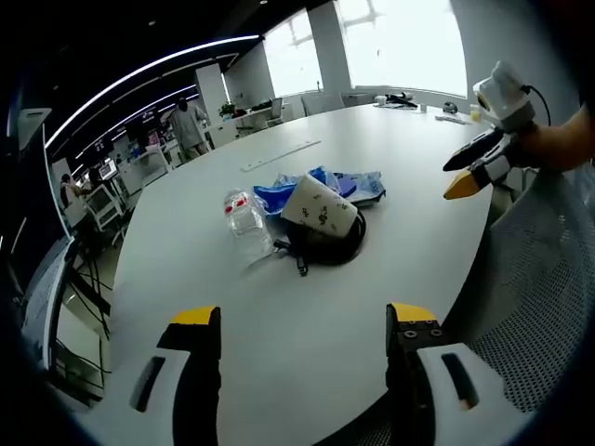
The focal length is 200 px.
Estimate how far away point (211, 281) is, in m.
0.248
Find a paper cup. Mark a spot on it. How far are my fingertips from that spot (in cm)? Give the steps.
Where the fingertips would meet: at (299, 296), depth ≈ 12.4 cm
Paper cup: at (314, 206), depth ≈ 22.5 cm
Ahead = object depth - fingertip depth = 22.5 - 12.4 = 10.1 cm
Right of the fingertips ≈ 1.5 cm
Down from the fingertips ≈ -6.7 cm
Distance = √(ahead² + right² + down²) = √(10.1² + 1.5² + (-6.7)²) = 12.2 cm
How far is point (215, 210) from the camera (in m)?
0.403
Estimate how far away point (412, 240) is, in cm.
23.9
